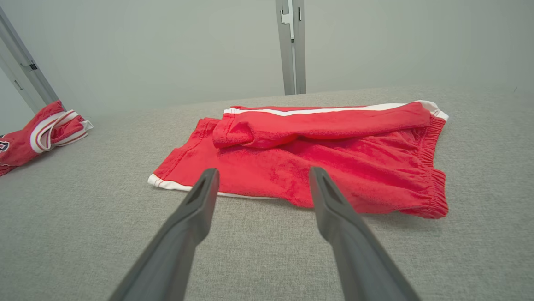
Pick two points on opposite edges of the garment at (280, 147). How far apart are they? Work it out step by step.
Real size ~ 32.0 cm
Edge pixels: (189, 140), (432, 160)
Apparent size = sqrt((432 - 189)**2 + (160 - 140)**2) = 244 px
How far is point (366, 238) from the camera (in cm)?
7.1
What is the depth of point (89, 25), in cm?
75.3
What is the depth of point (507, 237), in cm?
17.8
